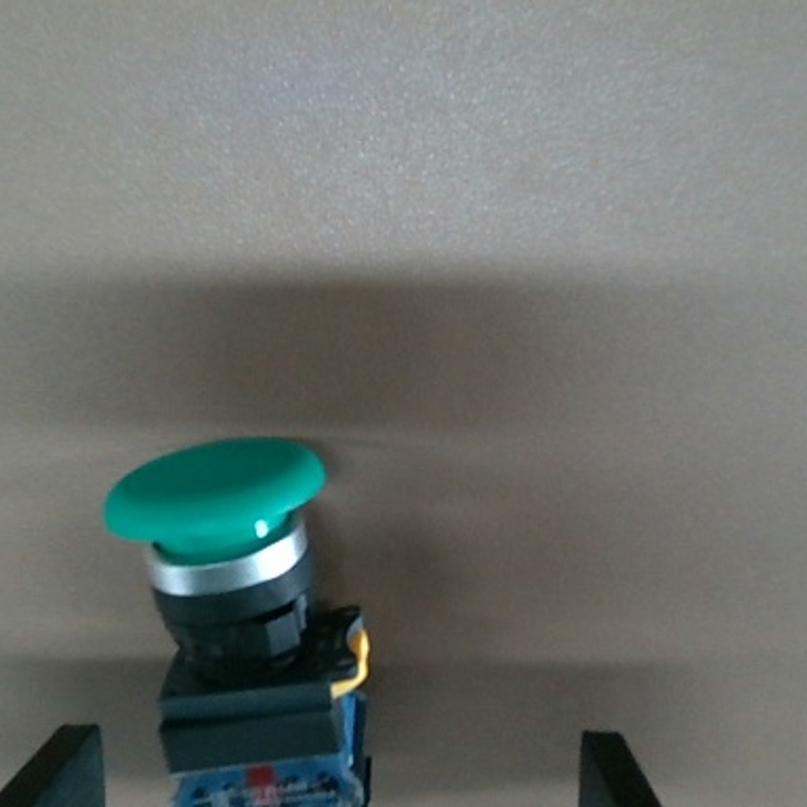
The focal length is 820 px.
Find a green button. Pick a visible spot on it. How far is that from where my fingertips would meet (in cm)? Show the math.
Where the fingertips would meet: pixel (348, 751), depth ≈ 16.4 cm
Green button: pixel (213, 503), depth ≈ 13.6 cm
Ahead = object depth - fingertip depth = 13.6 - 16.4 = -2.8 cm
Right of the fingertips ≈ -2.1 cm
Down from the fingertips ≈ -5.2 cm
Distance = √(ahead² + right² + down²) = √((-2.8)² + (-2.1)² + (-5.2)²) = 6.3 cm
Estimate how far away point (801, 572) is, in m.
0.170
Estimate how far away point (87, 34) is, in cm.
14.3
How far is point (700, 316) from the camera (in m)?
0.156
